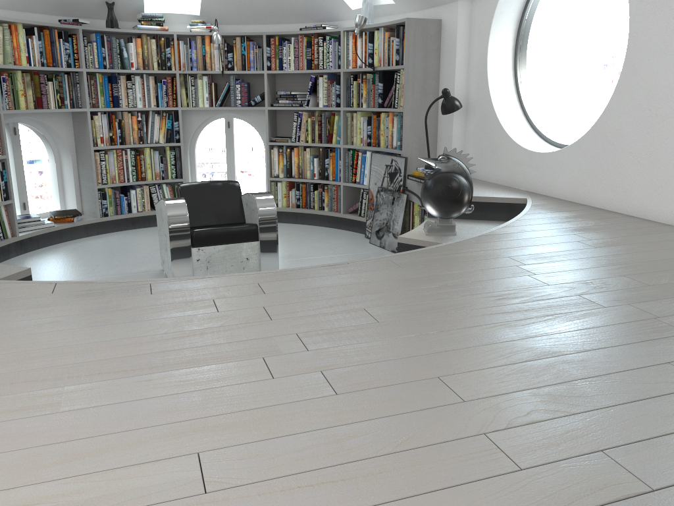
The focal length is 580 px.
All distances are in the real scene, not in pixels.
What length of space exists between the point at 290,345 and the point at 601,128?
286 cm

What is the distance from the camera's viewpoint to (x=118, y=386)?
1451 mm

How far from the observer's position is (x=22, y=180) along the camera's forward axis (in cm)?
934

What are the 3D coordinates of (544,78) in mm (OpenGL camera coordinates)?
(10766, 8152, -30247)

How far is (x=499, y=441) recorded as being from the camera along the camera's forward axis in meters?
1.21

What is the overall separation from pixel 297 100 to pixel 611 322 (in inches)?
193

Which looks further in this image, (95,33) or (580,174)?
(95,33)

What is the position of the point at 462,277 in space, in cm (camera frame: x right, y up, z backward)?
(50, -17, -231)

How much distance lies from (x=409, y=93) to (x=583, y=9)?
28426mm

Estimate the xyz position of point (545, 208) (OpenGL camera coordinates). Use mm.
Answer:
(1332, 172, -3731)

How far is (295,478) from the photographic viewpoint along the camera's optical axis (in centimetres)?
110

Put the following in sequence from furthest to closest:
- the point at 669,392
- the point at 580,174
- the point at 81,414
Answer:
the point at 580,174 → the point at 669,392 → the point at 81,414

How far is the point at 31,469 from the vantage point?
1.13m

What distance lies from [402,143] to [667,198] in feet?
8.18

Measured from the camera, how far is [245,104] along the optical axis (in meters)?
6.36

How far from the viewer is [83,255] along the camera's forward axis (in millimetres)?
5258

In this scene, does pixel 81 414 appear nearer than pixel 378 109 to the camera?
Yes

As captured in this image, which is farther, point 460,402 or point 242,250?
point 242,250

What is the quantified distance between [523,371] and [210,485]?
853mm

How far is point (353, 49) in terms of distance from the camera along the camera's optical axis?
18.9ft

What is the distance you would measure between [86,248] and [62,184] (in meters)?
1.11

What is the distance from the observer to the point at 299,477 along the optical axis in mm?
1103

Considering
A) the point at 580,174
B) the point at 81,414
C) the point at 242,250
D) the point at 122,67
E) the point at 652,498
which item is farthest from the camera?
the point at 122,67
